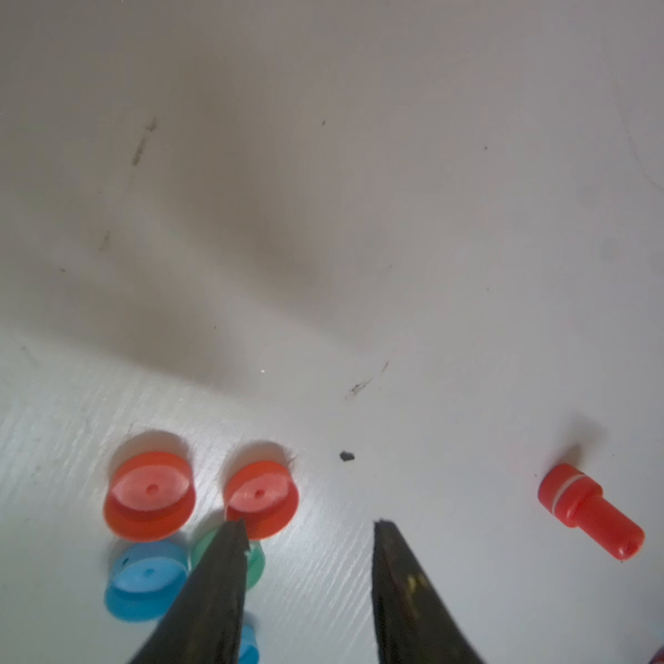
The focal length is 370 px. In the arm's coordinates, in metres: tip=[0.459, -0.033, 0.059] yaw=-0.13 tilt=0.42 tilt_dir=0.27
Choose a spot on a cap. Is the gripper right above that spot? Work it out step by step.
Cap: pixel (150, 501)
Going straight down, the gripper lands at: (266, 449)
Gap right in the image: about -0.039 m
Gap up in the image: about -0.008 m
Image right, in the arm's axes = (cos(yaw), sin(yaw)) = (cos(-0.13), sin(-0.13)) = (0.992, -0.130)
Image up, in the arm's axes = (-sin(yaw), cos(yaw)) = (0.130, 0.992)
Move = gap right * image right + gap up * image up = -0.039 * (0.992, -0.130) + (-0.008) * (0.130, 0.992) = (-0.040, -0.003) m
New position = tip + move = (0.459, -0.033) + (-0.040, -0.003) = (0.419, -0.036) m
Distance to move = sqrt((-0.040)^2 + (-0.003)^2) = 0.040 m
Lined up (within 0.02 m)? 0.040 >= 0.02, so no
